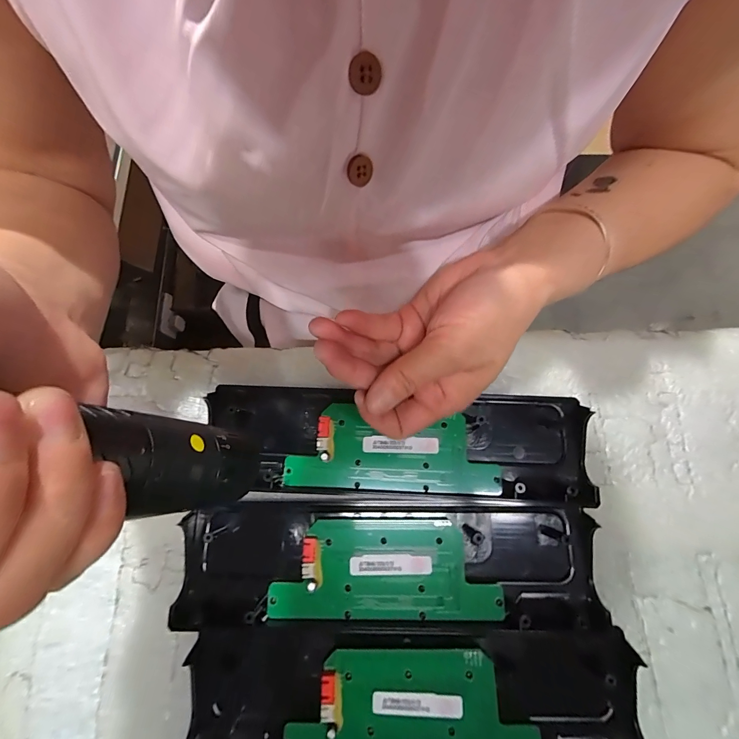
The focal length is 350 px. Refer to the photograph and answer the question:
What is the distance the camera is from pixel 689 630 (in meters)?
0.212

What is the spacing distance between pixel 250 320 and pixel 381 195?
0.243 metres

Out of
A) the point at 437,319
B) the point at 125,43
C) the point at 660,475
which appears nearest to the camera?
the point at 125,43

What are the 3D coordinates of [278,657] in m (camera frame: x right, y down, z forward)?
(-0.054, 0.171, 0.211)

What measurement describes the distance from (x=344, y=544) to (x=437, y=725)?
105mm

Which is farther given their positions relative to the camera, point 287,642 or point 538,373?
point 538,373

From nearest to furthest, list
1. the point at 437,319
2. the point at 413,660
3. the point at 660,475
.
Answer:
the point at 437,319 < the point at 413,660 < the point at 660,475

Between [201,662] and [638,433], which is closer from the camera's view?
[201,662]

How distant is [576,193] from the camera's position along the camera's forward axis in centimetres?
23.5

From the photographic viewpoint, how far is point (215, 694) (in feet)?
0.677

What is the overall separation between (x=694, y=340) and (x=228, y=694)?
386mm

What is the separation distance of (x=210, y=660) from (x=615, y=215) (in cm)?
36.4

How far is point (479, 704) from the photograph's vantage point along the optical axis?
0.642 ft

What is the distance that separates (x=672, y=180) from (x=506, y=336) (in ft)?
0.536

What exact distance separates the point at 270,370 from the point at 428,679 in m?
0.214

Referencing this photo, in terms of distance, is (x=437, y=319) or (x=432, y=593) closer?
(x=437, y=319)

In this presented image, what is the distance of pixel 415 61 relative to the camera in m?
0.123

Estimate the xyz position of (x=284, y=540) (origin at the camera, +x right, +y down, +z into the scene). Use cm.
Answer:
(-5.4, 10.9, 22.7)

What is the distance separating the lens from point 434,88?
0.129m

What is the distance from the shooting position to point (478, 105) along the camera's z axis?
0.136 metres

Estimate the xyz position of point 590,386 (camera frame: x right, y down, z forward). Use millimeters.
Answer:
(152, 12, 245)

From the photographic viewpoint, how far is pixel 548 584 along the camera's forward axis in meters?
0.216

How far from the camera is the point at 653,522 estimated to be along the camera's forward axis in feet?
0.735
